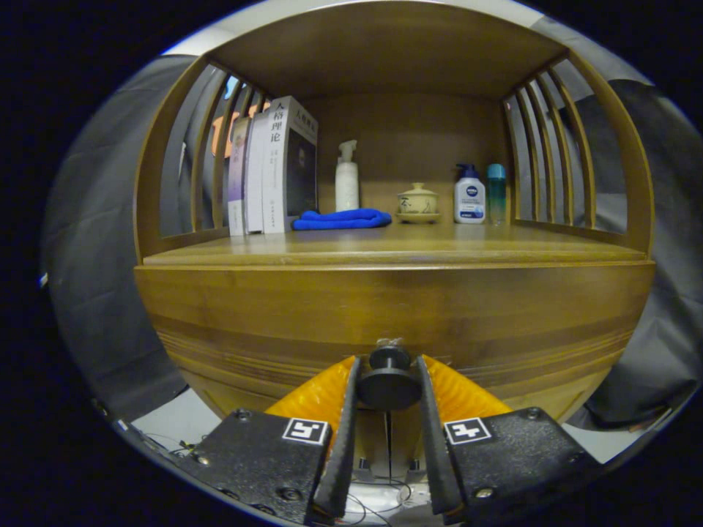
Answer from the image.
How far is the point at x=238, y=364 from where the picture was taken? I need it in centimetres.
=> 18.8
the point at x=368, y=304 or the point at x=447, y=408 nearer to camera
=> point at x=447, y=408
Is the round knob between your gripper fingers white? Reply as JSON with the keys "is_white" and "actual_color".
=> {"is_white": false, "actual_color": "black"}
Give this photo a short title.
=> Gripper at a Wooden Cabinet
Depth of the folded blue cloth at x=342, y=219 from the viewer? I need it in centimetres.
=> 37.5
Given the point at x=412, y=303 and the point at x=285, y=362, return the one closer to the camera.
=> point at x=412, y=303
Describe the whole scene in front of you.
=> You are facing a wooden cabinet with slatted sides and an open shelf that holds books, a bundle of blue fabric, several bottles and a lidded cup. Below the shelf is a wooden front with a dark round knob, and your two gripper fingers are positioned around it. Dark grey sheets hang on both sides of the cabinet.
